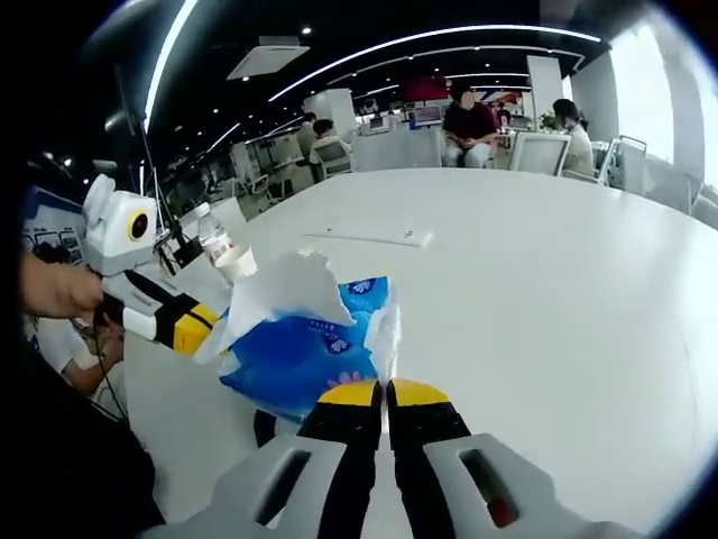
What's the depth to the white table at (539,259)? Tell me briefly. Somewhere near 30.9 centimeters.
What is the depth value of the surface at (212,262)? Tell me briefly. Depth: 35.6 centimeters.
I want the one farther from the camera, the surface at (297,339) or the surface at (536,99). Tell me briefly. The surface at (536,99) is further.
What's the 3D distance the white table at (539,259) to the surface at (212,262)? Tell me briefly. 55.7 centimeters
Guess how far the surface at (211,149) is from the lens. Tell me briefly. About 399.7 centimeters from the camera.
